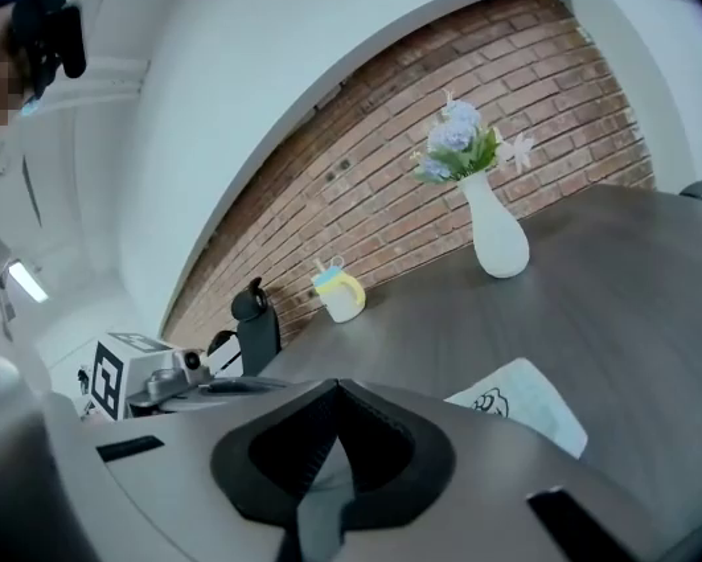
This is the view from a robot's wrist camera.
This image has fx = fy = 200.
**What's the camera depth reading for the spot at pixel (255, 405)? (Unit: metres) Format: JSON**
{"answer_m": 0.073}

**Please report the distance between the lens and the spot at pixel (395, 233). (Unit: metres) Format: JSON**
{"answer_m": 0.675}

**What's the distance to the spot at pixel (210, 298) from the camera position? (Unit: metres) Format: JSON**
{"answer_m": 1.313}

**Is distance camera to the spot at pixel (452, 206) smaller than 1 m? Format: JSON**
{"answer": true}

